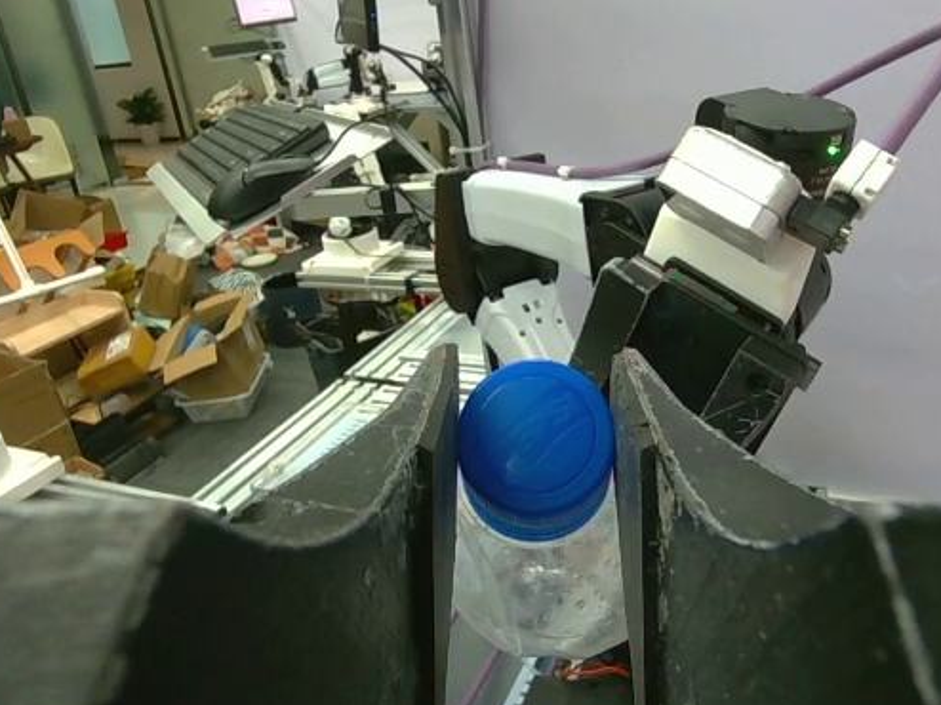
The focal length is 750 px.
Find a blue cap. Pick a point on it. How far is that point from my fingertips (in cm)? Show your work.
Where the fingertips would meet: at (538, 363), depth ~ 14.9 cm
Blue cap: at (538, 435), depth ~ 13.9 cm
Forward = object depth - fingertip depth = 13.9 - 14.9 = -1.0 cm
Right of the fingertips ~ 0.0 cm
Down from the fingertips ~ 1.2 cm
Straight-line distance = sqrt(forward**2 + right**2 + down**2) = sqrt((-1.0)**2 + 0.0**2 + 1.2**2) = 1.6 cm
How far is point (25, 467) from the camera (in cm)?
83.0
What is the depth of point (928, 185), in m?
0.686
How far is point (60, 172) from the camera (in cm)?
468.5
